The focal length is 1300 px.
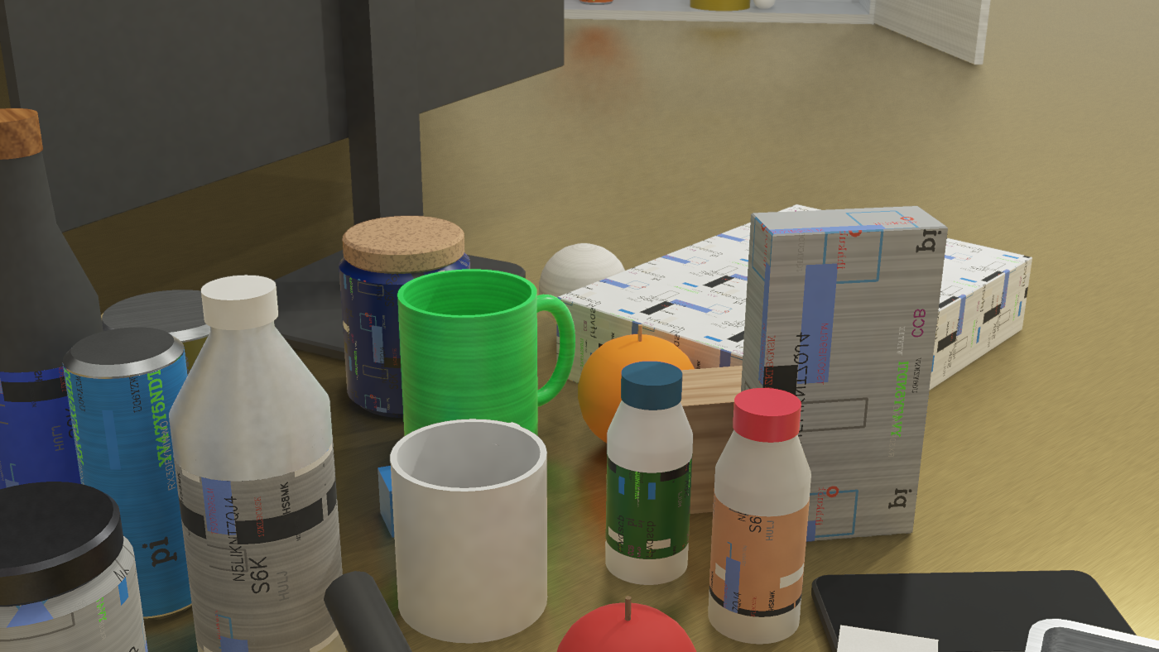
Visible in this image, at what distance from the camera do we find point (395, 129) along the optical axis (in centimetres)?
95.7

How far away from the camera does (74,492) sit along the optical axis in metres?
0.480

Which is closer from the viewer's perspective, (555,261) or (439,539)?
(439,539)

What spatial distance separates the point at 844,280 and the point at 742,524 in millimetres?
136

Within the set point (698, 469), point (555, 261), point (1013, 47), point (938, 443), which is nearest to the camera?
point (698, 469)

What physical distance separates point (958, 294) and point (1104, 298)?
0.761 ft

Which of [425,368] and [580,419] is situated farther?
[580,419]

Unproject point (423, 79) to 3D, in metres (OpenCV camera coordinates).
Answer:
(-0.123, -0.195, 1.024)

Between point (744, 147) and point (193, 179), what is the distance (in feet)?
2.675

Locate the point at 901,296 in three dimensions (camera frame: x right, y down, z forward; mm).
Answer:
(160, -15, 646)

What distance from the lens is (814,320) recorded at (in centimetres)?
64.3

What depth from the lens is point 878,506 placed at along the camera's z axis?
691 millimetres

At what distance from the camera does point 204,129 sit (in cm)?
82.1

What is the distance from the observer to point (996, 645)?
59.3cm

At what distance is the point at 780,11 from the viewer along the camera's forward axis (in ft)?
7.878

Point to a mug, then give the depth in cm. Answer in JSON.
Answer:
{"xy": [470, 534], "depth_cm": 58.5}

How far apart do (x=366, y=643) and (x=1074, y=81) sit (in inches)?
65.68

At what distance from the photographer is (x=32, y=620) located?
437 millimetres
